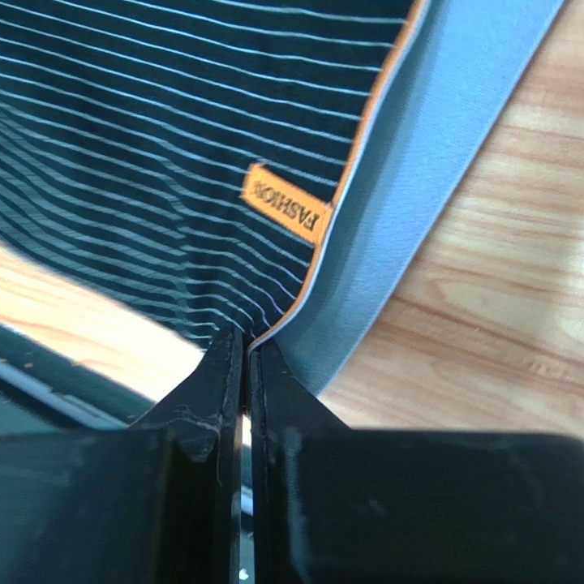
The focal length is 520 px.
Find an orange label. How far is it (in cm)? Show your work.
Location: (272, 195)
Opposite edges: (244, 178), (326, 228)
Span in the image = √((326 − 244)² + (228 − 178)²) = 96 px
Actual span ≈ 2.6 cm
Depth = focal length × actual span / span in the image = 520 × 2.6 / 96 = 14.1 cm
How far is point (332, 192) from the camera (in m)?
0.129
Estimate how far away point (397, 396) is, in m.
0.145
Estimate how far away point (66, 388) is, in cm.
25.1
